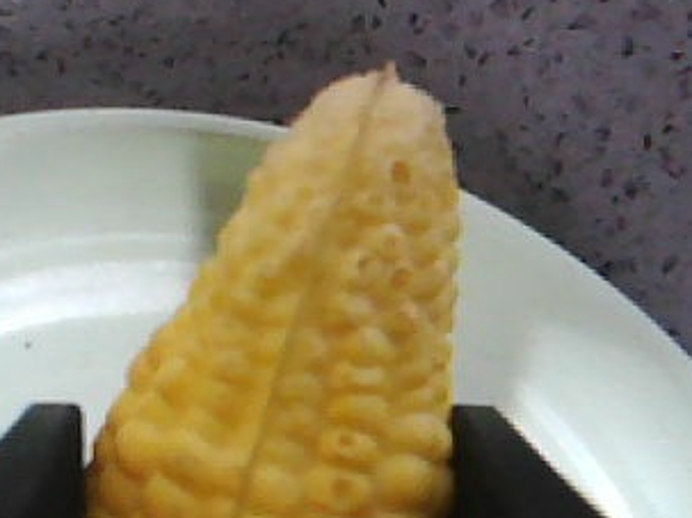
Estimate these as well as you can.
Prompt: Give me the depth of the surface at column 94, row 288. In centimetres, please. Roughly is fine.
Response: Approx. 14 cm

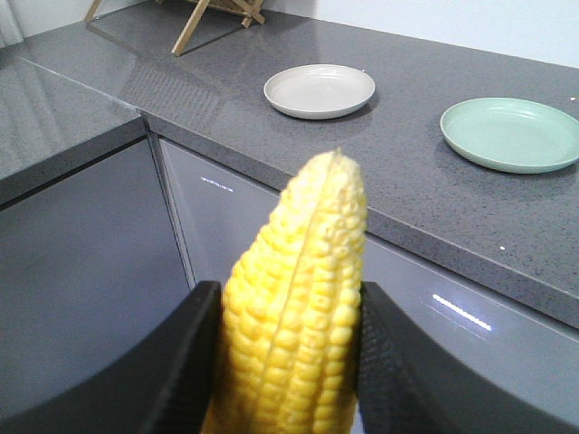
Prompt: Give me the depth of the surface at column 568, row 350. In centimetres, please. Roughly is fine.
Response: Approx. 48 cm

